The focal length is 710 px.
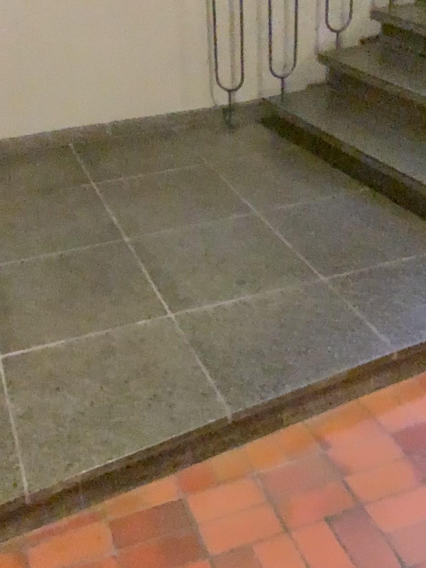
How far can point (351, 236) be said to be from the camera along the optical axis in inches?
106

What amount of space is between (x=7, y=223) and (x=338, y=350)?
5.07 feet

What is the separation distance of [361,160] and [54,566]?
2.02 metres

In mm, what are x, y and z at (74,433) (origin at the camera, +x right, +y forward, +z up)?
(-361, 1841, -390)

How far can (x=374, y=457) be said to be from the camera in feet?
6.33

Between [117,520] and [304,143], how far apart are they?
2.20 metres

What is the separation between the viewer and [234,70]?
3.83 meters

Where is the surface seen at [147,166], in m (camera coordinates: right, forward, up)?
(-0.31, 3.40, 0.55)

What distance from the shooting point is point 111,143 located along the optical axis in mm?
3661

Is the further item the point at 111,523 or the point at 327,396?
the point at 327,396

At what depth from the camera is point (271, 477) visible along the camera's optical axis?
1887 mm

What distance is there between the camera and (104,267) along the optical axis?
8.53ft

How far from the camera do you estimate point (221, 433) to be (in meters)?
1.92

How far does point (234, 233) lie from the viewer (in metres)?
2.77

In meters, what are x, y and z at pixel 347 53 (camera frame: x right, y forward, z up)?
(0.67, 3.59, 1.14)

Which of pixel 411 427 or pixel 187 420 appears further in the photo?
pixel 411 427

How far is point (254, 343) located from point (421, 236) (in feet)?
3.03

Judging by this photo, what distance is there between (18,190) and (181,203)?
775 mm

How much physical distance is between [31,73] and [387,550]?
9.11 ft

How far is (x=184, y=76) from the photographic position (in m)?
3.77
